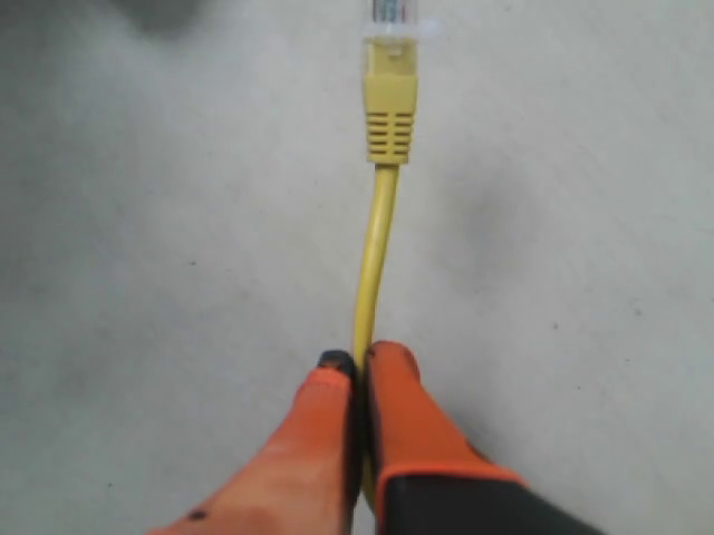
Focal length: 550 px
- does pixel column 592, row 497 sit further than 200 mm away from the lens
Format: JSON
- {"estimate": false}
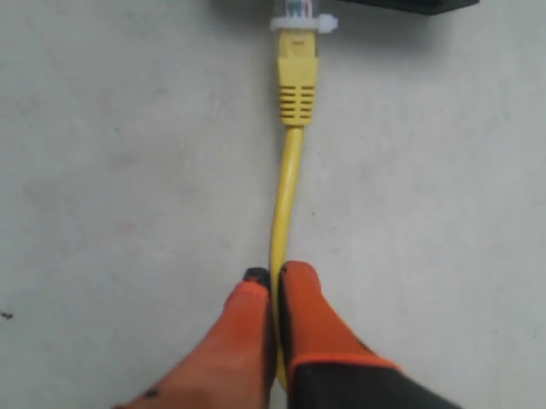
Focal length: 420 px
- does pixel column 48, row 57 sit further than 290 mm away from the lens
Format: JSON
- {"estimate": false}
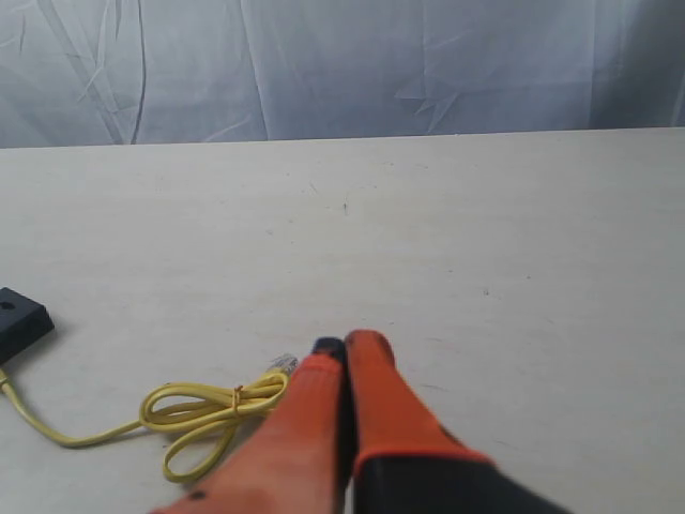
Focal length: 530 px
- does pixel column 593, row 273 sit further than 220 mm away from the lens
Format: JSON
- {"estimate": true}
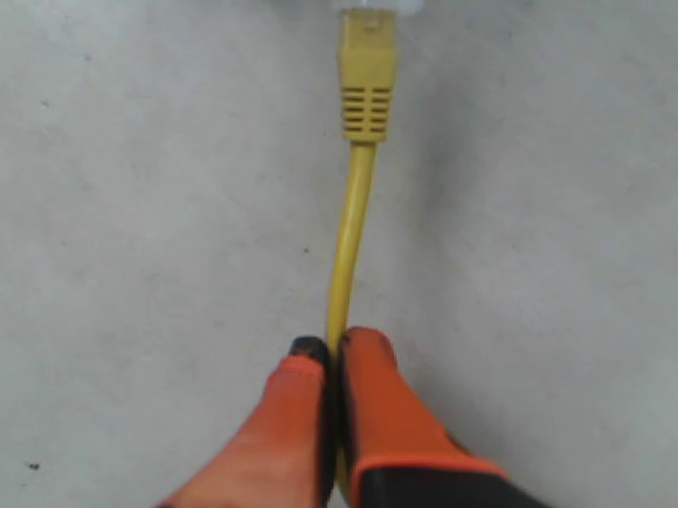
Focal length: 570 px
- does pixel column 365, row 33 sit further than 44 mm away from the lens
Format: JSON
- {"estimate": true}
